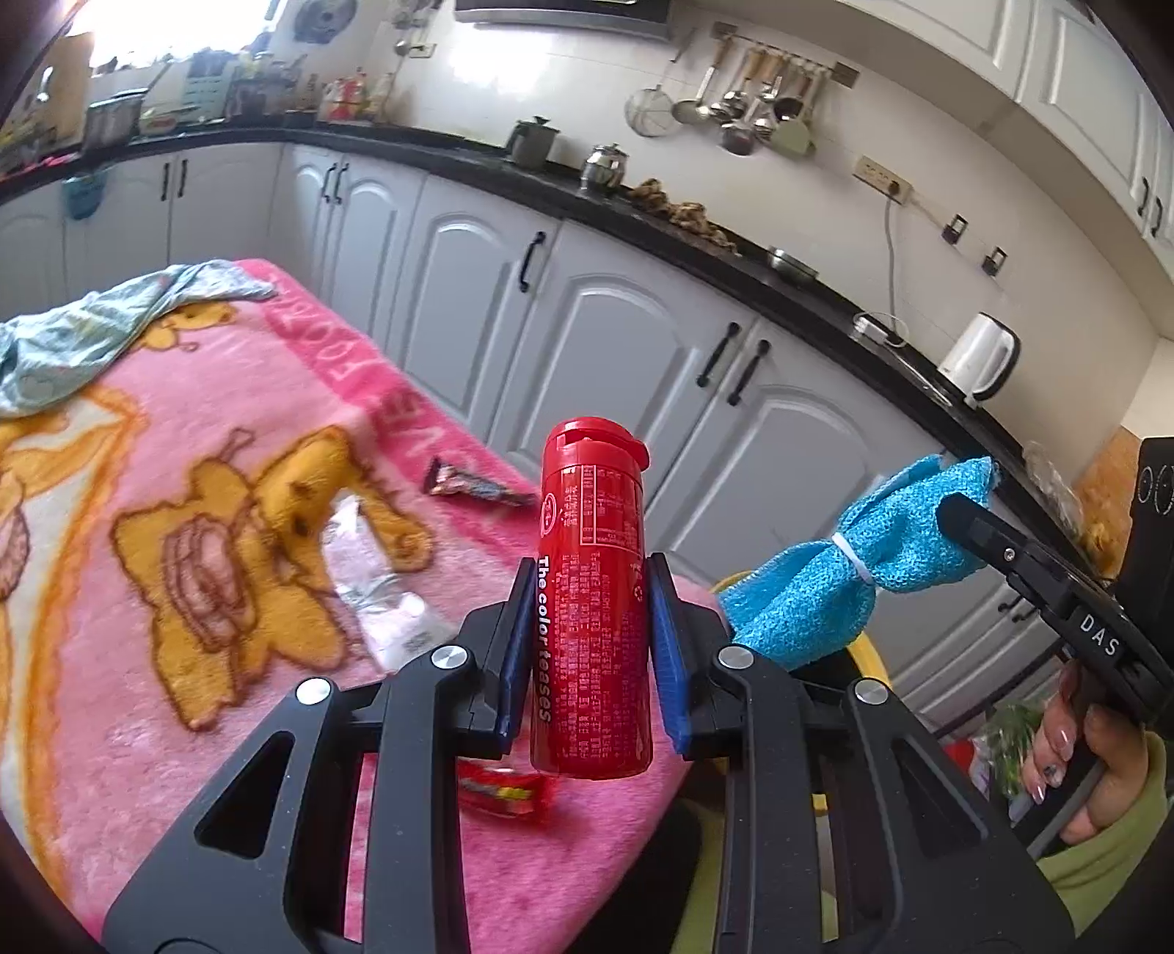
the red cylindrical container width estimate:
24 mm
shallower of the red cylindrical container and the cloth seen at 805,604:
the red cylindrical container
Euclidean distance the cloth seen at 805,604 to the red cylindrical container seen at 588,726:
131 mm
